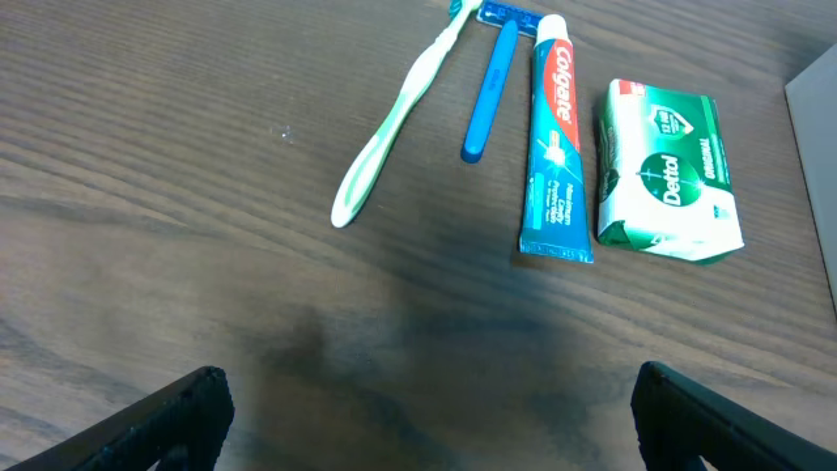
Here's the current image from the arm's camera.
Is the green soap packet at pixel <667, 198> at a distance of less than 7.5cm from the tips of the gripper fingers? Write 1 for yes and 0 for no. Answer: 0
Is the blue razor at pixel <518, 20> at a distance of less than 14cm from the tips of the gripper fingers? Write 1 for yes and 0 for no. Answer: 0
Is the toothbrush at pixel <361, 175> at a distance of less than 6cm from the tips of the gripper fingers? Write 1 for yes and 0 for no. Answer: 0
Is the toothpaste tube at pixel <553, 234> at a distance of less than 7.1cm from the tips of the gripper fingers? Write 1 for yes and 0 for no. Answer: 0
